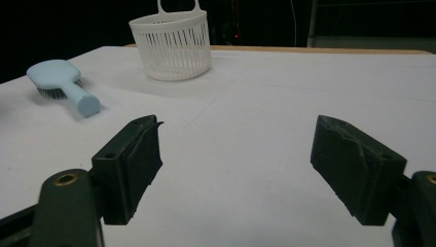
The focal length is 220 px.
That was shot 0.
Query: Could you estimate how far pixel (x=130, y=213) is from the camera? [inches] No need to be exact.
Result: 3 inches or so.
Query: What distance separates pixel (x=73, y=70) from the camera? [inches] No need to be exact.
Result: That's 15 inches.
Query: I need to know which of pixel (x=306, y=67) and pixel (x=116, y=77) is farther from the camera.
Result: It would be pixel (x=116, y=77).
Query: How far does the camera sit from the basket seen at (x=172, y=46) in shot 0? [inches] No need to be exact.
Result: Close to 13 inches.
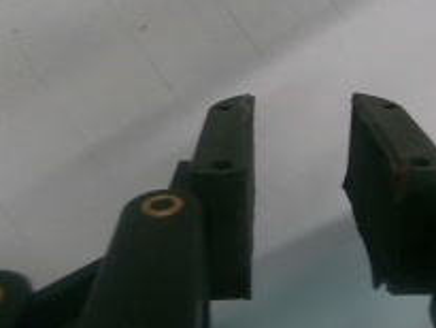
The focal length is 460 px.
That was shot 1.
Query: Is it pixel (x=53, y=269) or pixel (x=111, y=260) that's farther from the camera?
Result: Pixel (x=53, y=269) is further away.
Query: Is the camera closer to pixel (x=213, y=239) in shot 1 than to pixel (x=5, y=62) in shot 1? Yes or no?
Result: Yes.
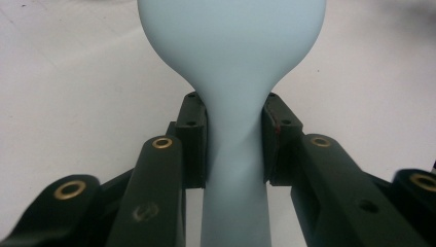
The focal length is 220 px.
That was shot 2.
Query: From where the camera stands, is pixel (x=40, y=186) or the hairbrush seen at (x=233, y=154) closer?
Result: The hairbrush seen at (x=233, y=154) is nearer the lens.
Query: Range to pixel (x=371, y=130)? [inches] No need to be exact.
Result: It's about 8 inches away.
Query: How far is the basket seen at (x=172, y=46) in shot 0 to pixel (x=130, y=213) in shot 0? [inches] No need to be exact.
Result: Somewhere around 12 inches.
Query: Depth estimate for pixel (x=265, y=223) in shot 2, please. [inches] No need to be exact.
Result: 4 inches, roughly.
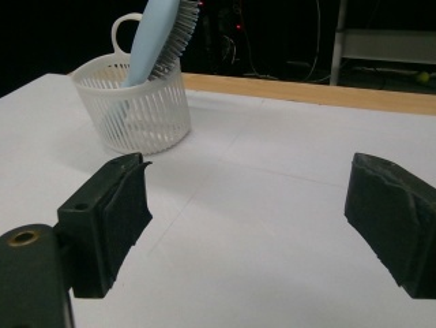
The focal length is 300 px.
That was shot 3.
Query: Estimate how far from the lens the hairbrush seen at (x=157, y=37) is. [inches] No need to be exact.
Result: It's roughly 10 inches from the lens.
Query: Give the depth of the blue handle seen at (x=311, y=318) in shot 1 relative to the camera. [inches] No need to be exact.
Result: About 5 inches.
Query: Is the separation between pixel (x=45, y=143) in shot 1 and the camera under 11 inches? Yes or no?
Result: Yes.
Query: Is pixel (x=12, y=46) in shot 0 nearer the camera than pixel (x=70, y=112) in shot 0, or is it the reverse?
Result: Looks like pixel (x=70, y=112) in shot 0.
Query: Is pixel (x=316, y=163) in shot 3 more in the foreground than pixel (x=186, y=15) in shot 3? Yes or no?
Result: No.
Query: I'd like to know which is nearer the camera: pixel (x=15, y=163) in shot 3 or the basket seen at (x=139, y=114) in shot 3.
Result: The basket seen at (x=139, y=114) in shot 3 is nearer.
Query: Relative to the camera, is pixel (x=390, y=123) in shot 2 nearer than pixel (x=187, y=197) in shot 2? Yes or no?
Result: No.
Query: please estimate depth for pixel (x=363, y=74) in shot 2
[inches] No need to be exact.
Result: I'd say 9 inches.
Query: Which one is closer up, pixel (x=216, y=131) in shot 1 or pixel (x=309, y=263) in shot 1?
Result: It looks like pixel (x=216, y=131) in shot 1 is nearer.
